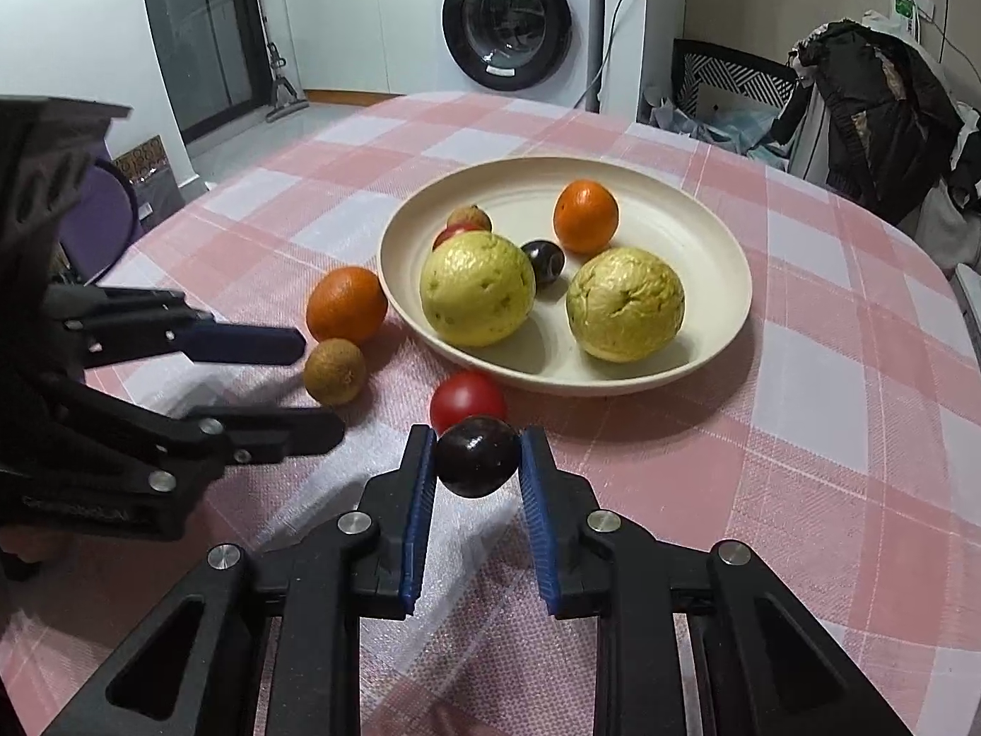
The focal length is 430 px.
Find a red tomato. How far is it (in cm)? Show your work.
Pixel: (464, 396)
Edges: (429, 408), (501, 392)
Size in the image = sqrt((501 - 429)^2 + (408 - 392)^2) = 74 px
True size ≈ 2.7 cm
Depth = focal length * true size / size in the image = 430 * 2.7 / 74 = 15.7 cm
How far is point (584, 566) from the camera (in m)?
0.07
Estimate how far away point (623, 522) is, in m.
0.07
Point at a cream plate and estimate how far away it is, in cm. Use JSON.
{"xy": [665, 220], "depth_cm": 25.2}
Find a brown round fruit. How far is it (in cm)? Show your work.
Pixel: (335, 374)
Edges: (326, 341), (342, 405)
Size in the image = sqrt((342 - 326)^2 + (405 - 341)^2) = 66 px
True size ≈ 2.7 cm
Depth = focal length * true size / size in the image = 430 * 2.7 / 66 = 17.6 cm
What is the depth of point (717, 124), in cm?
133.1
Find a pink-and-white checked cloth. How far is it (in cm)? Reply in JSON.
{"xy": [834, 444], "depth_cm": 14.6}
